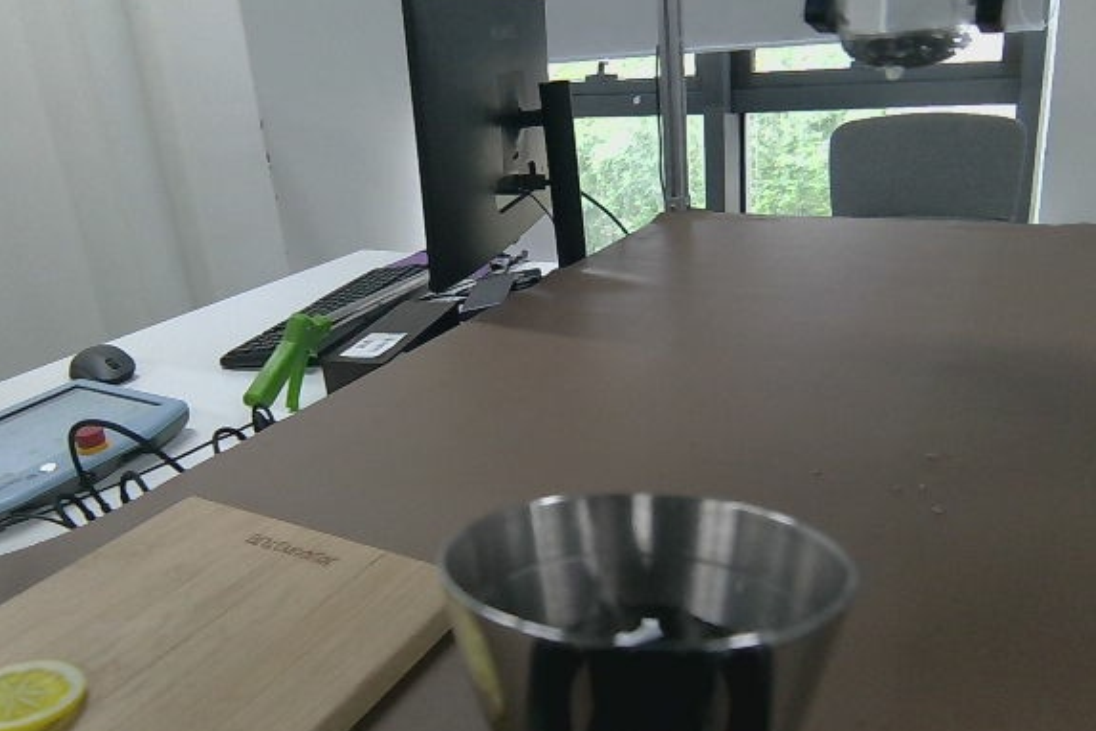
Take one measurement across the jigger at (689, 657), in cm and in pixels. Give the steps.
Real span: about 7.1 cm
Opposite edges: (467, 657), (825, 657)
Span in the image = 825 - 467 = 358 px
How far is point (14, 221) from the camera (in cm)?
244.6
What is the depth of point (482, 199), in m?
1.089
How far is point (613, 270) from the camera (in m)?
1.144
